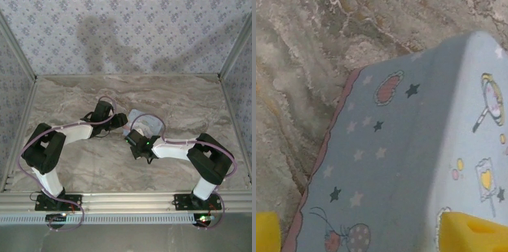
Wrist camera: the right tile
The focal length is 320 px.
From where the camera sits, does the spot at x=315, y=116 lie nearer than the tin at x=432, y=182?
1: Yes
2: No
2
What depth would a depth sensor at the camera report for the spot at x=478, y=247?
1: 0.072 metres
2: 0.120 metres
1
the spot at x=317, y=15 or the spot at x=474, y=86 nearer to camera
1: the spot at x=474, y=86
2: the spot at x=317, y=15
1
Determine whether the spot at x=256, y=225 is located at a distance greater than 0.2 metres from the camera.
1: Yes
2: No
2
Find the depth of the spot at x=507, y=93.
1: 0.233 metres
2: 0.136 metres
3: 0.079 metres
2
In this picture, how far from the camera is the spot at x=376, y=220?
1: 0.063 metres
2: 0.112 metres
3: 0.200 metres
2
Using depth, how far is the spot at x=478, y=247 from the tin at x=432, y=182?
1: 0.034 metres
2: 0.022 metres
1
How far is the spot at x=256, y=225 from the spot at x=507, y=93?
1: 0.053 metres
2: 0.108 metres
2
